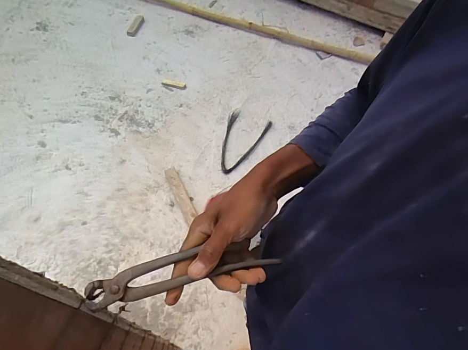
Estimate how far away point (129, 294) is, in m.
0.354
